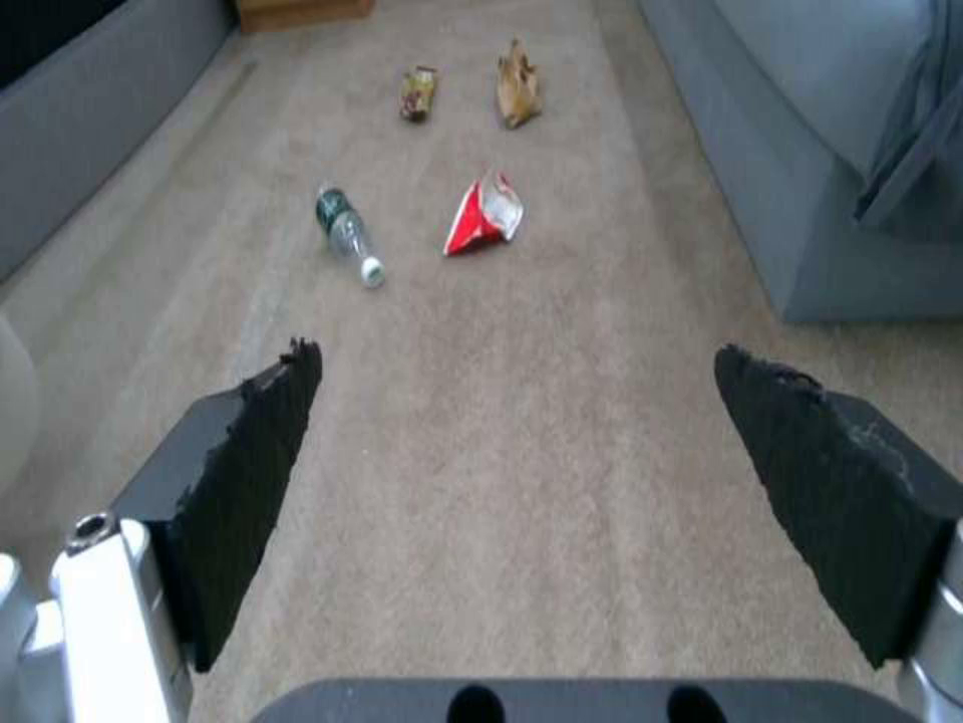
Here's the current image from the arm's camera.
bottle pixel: (346, 230)
